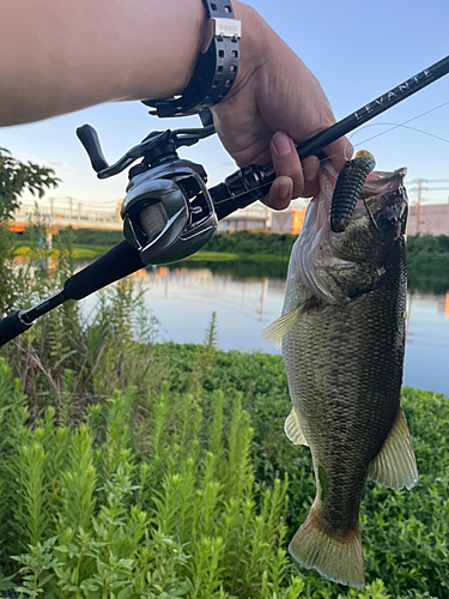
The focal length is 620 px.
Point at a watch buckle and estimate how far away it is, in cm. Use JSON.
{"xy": [222, 30], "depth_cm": 43.4}
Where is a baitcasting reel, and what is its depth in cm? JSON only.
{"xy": [161, 194], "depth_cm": 40.9}
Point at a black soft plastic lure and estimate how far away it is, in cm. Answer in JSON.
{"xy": [349, 189], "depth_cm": 43.3}
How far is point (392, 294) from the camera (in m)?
0.511
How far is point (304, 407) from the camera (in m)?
0.534
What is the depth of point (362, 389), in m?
0.517
